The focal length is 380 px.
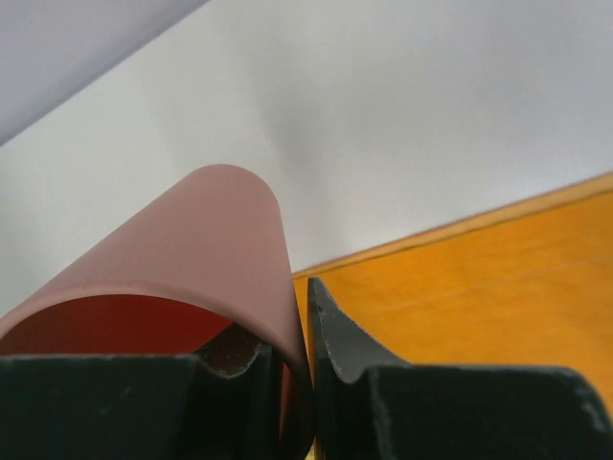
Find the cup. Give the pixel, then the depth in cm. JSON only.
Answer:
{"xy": [182, 259], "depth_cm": 9.3}

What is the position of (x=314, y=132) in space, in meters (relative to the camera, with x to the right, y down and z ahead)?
(0.007, -0.083, 0.310)

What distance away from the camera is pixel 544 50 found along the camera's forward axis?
0.249m

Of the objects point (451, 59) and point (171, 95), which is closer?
point (451, 59)

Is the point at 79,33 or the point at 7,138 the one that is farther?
the point at 7,138

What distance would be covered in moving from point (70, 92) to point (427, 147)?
0.367 metres

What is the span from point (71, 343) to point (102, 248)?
0.038 metres

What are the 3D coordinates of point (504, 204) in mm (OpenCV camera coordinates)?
(145, -21, 273)

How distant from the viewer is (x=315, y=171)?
0.315 meters

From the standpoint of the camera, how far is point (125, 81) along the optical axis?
1.190 feet

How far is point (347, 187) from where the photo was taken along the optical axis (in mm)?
309

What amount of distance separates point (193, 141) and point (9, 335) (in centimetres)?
28.5

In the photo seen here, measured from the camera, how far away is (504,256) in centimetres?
27.6

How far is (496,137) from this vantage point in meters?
0.267

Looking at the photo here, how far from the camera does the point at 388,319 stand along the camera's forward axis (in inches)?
12.35

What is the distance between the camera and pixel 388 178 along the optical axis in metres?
0.297

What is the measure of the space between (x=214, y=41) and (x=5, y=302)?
43.1 cm

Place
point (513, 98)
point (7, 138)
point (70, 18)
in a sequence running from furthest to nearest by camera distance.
point (7, 138) > point (70, 18) > point (513, 98)
